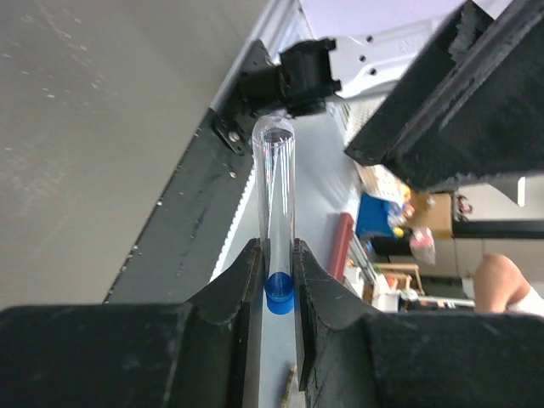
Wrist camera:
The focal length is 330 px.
- Give me the range from the camera to point (x=404, y=392). Answer in a sentence.
- I'd say 1.1 inches.
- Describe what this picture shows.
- Dark gripper fingers hold a clear tube with a rounded end and a blue part, beside a scuffed grey surface, with a cluttered room behind.
- What's the spatial distance between point (x=478, y=91) and point (x=489, y=54)? Answer in a sentence.
- It's about 0.3 inches.
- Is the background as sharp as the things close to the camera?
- No, the cluttered background is blurrier than the things close to the camera.
- Which of the blue cap @ (x=280, y=294) and point (x=275, y=34) is at the greater distance from the camera? Answer in a sentence.
- Point (x=275, y=34) is the more distant one.
- What's the 3D distance point (x=182, y=322) to the blue cap @ (x=280, y=294)? Answer in a sentence.
- My estimate is 3.3 inches.
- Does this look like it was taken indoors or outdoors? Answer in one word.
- Indoors
